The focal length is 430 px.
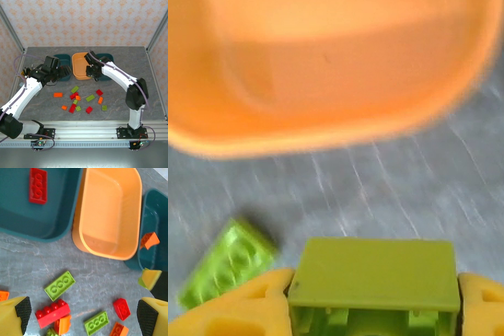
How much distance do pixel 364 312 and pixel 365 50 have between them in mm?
157

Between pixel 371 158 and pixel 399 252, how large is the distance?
0.461 feet

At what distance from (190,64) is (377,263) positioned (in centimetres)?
17.2

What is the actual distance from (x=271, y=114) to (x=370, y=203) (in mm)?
71

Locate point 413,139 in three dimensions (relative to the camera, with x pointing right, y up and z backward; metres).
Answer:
(0.041, 0.015, -0.219)

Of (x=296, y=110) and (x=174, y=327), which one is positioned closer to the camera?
(x=174, y=327)

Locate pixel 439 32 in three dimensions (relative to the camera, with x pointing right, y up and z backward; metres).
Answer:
(0.051, 0.067, -0.202)

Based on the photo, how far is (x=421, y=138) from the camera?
0.22 metres

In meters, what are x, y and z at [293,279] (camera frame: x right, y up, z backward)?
(-0.008, -0.022, -0.086)

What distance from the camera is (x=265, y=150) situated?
0.571 ft

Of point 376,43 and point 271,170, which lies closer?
point 376,43

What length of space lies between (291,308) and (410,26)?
165mm

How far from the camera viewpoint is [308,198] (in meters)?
0.24

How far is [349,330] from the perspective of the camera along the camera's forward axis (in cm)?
8.7

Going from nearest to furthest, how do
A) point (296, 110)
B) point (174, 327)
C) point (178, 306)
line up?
1. point (174, 327)
2. point (296, 110)
3. point (178, 306)

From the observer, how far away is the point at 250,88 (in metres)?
0.24

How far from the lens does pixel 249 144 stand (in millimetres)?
175

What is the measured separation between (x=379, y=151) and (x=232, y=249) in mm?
100

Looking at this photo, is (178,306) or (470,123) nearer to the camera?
(470,123)

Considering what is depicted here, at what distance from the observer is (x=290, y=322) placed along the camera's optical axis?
0.243ft

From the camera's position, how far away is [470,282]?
8.5cm

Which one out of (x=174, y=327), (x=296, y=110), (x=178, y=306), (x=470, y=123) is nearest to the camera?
(x=174, y=327)

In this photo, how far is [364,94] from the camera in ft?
0.72
